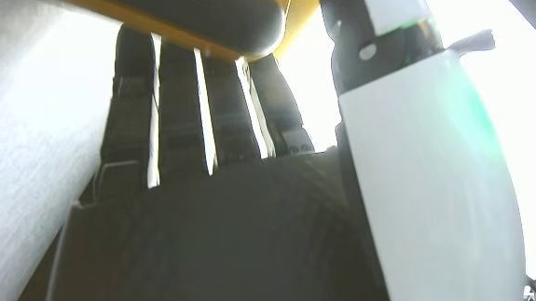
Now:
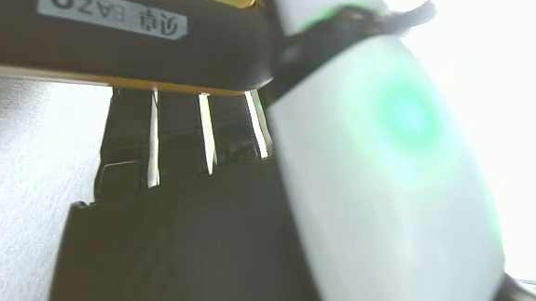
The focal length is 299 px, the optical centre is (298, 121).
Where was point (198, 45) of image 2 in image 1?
[216, 6]
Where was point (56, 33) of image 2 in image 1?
out of view
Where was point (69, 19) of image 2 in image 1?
out of view
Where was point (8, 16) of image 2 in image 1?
out of view
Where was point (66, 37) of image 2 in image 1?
out of view
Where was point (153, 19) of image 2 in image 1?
out of view
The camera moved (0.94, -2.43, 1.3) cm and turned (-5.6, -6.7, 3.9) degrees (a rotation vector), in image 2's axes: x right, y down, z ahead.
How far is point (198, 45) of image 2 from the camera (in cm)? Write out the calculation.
Match in image 1: (216, 6)
Lens distortion: small
Corrected for the turn = (216, 6) rotated by (5.6, 6.7, -3.9) degrees = (241, -20)
Parallax in y = -20 - 45 = -65 px
Pixels from centre = -20 - 121 = -141 px
Depth = (focal length × move down - pixels from centre × move ahead) / parallax = (299 × (-2.43) - (-141) × 1.3) / (-65) = (-726.57 - (-183.3)) / (-65) = -543.27 / (-65) = 8.4 cm
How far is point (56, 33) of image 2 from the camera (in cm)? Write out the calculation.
Match in image 1: out of view, so can't triangulate
Estimated depth ≈ 6.0 cm
